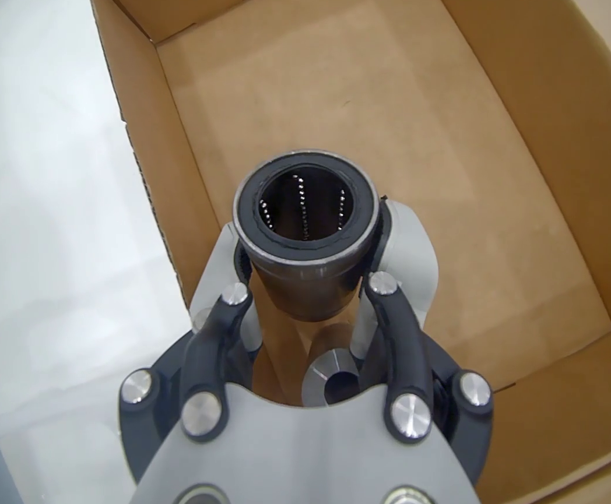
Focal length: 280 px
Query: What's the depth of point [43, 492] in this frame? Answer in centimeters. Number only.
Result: 20.0
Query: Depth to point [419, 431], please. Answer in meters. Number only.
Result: 0.056
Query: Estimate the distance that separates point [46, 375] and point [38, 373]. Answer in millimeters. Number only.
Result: 8
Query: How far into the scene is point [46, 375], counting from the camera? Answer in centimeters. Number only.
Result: 20.0
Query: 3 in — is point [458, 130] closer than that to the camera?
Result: no
